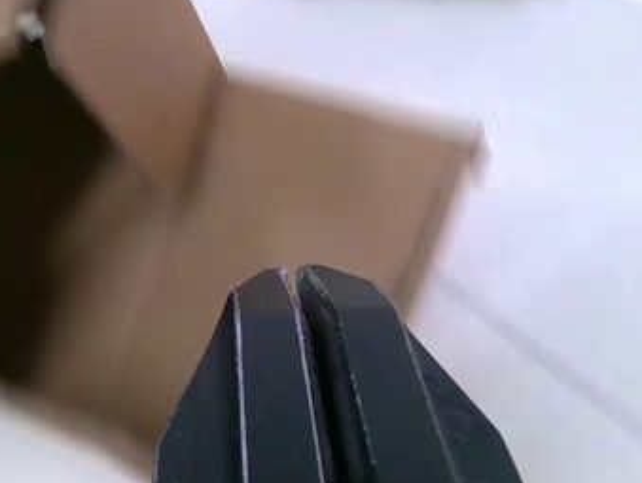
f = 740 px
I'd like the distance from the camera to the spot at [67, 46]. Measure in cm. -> The camera is 14.3 cm from the spot at [67, 46].
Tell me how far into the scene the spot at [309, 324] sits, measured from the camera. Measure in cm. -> The spot at [309, 324] sits about 7.9 cm away.
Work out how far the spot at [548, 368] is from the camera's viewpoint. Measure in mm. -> Looks like 269 mm.
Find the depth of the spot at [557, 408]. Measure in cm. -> Looks like 25.5 cm.
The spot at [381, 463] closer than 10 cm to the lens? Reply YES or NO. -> YES
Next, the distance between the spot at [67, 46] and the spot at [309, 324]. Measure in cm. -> Somewhere around 9.3 cm.
